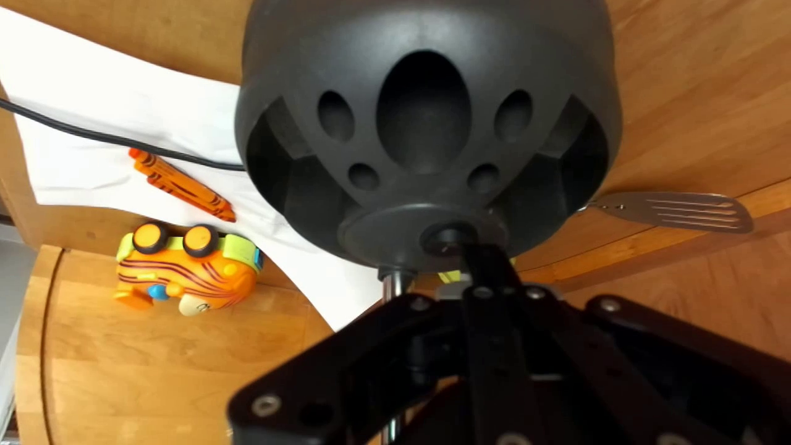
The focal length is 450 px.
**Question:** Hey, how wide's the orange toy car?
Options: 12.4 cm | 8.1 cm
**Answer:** 8.1 cm

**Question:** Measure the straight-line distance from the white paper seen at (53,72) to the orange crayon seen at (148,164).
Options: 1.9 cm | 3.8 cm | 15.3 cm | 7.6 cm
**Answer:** 7.6 cm

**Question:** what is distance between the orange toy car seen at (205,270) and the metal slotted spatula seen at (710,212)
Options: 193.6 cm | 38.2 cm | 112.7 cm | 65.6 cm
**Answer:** 38.2 cm

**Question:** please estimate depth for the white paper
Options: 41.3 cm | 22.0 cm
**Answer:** 22.0 cm

